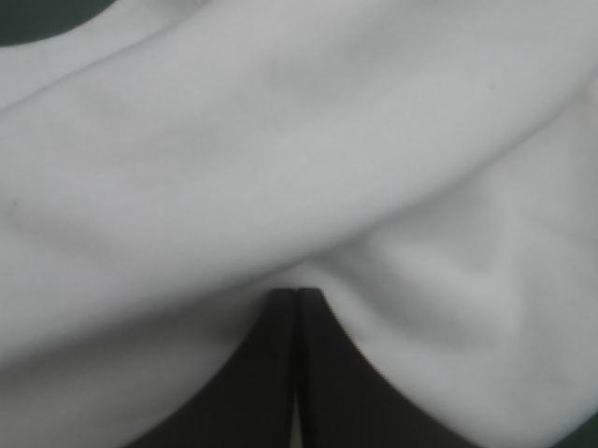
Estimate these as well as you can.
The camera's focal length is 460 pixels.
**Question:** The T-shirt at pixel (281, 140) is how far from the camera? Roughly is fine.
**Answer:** That's 0.10 m.

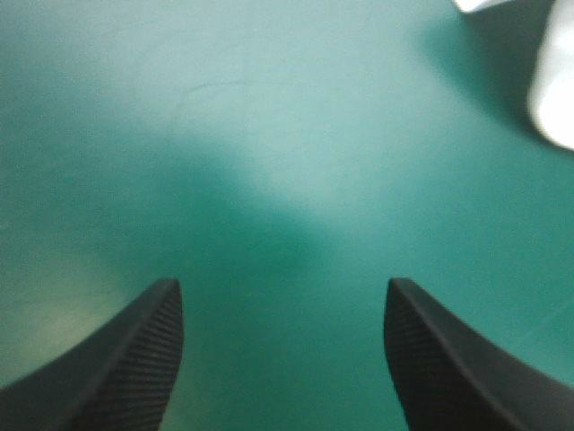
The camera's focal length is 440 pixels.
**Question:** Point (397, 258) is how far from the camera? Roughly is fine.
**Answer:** That's 0.20 m.

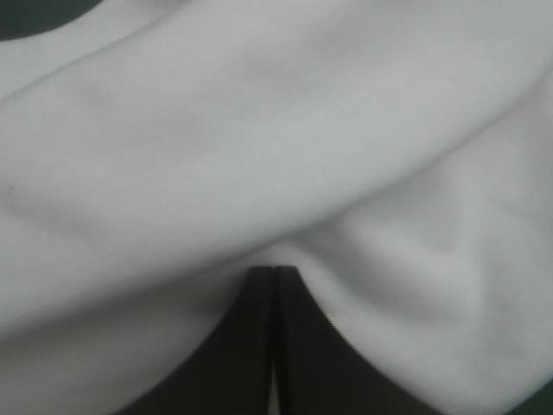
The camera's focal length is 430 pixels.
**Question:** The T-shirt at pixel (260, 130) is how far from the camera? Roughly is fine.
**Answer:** That's 0.10 m.

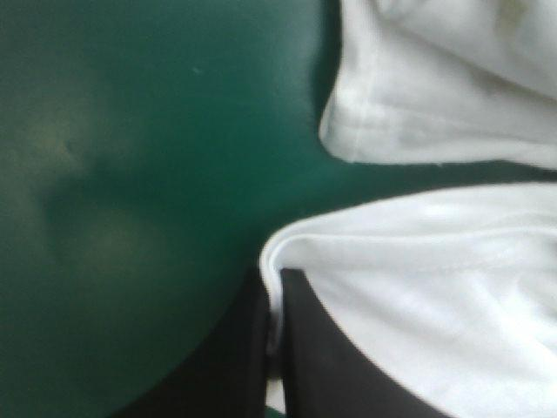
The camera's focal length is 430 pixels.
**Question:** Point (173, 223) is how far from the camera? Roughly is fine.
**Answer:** That's 0.11 m.

